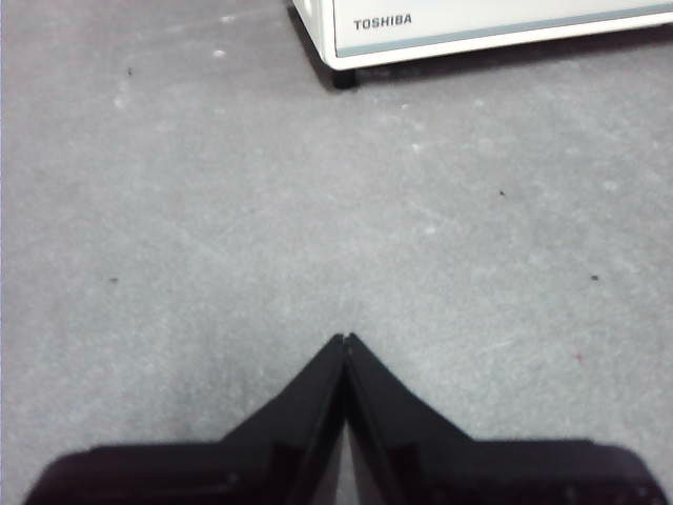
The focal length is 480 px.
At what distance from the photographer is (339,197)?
0.935ft

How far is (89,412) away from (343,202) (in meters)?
0.17

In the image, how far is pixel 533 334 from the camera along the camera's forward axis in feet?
0.70

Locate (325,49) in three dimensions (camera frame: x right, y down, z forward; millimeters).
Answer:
(-14, -145, 342)

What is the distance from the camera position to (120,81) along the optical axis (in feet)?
1.30

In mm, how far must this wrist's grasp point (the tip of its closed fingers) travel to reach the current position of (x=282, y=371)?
87

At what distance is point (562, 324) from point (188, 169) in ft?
0.77

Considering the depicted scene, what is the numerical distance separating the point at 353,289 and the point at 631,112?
0.834ft

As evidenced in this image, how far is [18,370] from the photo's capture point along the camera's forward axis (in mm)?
208

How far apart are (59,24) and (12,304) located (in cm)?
38.7

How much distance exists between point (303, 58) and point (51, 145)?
21.1cm

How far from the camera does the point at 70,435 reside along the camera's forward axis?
18.7cm

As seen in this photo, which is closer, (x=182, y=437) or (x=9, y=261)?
(x=182, y=437)

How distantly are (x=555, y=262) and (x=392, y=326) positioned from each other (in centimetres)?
9.3

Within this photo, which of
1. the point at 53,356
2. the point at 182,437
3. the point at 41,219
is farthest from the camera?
the point at 41,219

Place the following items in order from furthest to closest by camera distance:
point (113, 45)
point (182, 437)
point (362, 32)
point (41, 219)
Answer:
point (113, 45) > point (362, 32) > point (41, 219) > point (182, 437)

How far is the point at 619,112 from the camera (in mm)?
341

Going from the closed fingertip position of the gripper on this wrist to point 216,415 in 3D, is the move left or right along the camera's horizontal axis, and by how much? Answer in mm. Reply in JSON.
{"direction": "left", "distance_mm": 52}

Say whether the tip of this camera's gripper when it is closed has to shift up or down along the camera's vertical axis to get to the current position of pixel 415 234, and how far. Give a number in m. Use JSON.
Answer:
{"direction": "up", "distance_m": 0.040}

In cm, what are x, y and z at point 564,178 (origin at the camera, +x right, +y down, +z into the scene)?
(13.3, -4.6, 29.1)

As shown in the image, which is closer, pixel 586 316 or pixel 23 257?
pixel 586 316

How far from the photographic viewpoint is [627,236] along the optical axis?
0.834 ft

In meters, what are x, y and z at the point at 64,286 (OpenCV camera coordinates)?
(-0.140, 0.017, 0.241)

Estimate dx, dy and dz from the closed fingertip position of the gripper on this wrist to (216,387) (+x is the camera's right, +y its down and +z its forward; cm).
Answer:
(-5.4, 2.6, 7.6)

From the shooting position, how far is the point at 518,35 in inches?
14.32

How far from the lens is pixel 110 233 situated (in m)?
0.27

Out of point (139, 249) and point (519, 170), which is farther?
point (519, 170)
